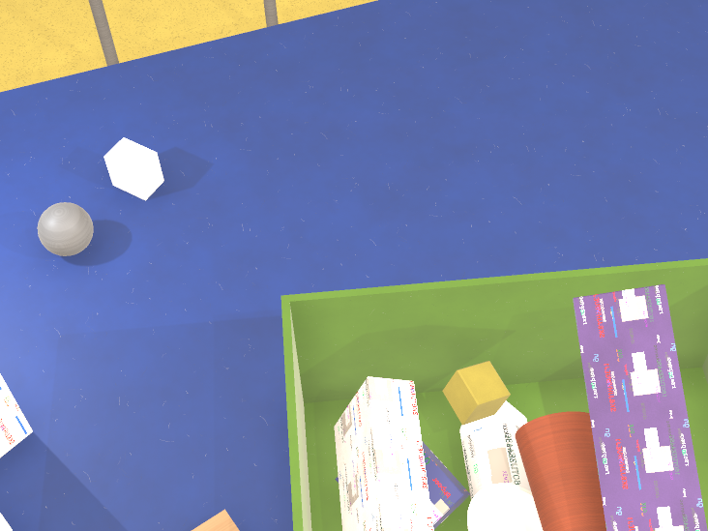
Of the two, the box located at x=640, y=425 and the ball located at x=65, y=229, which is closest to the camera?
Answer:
the box
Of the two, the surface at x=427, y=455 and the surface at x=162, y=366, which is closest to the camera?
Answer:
the surface at x=427, y=455
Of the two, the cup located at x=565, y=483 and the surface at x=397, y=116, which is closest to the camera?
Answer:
the cup located at x=565, y=483
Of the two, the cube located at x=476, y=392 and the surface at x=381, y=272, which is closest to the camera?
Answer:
the cube located at x=476, y=392
